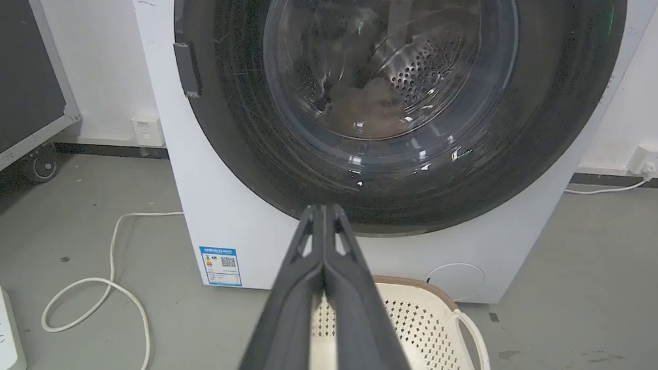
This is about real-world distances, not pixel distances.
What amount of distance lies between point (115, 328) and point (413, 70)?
2.334 ft

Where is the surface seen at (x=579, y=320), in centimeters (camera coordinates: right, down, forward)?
(54.0, 29.2, 65.6)

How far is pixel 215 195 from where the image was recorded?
0.526 m

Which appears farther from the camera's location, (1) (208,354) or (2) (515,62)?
(1) (208,354)

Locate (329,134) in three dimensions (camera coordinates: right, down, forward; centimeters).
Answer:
(0.1, -7.6, 49.5)

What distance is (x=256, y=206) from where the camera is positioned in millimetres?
534

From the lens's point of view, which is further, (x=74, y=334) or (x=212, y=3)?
(x=74, y=334)

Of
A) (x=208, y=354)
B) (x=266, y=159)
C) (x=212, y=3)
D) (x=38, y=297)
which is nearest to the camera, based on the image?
(x=212, y=3)

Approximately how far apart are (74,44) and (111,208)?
1.727ft

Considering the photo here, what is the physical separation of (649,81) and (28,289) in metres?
1.732

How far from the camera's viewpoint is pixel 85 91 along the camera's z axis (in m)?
1.041

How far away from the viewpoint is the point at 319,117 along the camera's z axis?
0.482 metres

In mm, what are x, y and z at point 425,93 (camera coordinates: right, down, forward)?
(138, -130, 459)

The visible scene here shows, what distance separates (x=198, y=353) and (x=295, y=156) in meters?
0.412

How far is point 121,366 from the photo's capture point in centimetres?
54.5

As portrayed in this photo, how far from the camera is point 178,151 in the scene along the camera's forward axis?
482 mm

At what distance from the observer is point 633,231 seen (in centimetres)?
89.7

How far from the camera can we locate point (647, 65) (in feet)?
2.910

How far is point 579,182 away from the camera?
1085 mm

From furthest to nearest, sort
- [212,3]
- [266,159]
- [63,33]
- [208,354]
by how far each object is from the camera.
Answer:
1. [63,33]
2. [208,354]
3. [266,159]
4. [212,3]

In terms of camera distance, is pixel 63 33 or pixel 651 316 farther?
pixel 63 33

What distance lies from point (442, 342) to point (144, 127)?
1.084m

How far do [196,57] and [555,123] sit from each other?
436 mm
